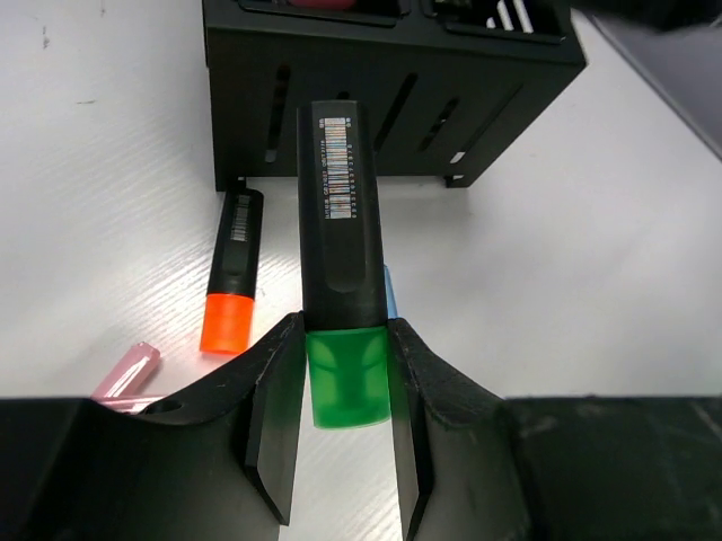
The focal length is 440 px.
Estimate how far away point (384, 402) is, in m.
0.139
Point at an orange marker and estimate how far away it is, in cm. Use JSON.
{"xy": [234, 269], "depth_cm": 25.6}
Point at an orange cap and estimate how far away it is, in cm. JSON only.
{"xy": [229, 312], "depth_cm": 24.8}
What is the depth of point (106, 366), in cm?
23.5
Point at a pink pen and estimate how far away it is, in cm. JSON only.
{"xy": [141, 360], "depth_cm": 22.6}
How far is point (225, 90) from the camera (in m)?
0.201
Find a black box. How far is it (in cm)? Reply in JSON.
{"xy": [449, 85], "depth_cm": 22.4}
